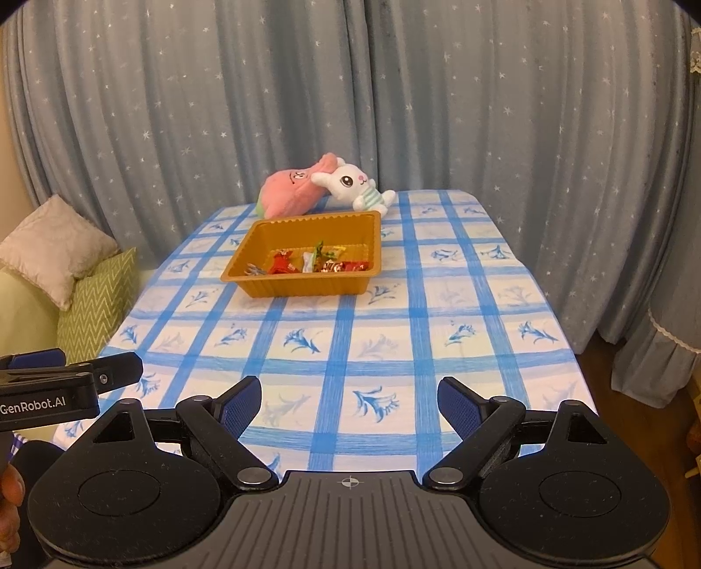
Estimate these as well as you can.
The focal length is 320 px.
Of the spot at (389, 157) and the spot at (469, 358), which one is farther from the camera? Answer: The spot at (389, 157) is the farther one.
Of the spot at (285, 307) and the spot at (391, 201), which one is farther from the camera? Answer: The spot at (391, 201) is the farther one.
Of the spot at (288, 100) and the spot at (185, 271), which one is farther from the camera? Answer: The spot at (288, 100) is the farther one.
Please tell me the depth of the spot at (193, 70) as seen from the camera. Answer: 72.8 cm or so.
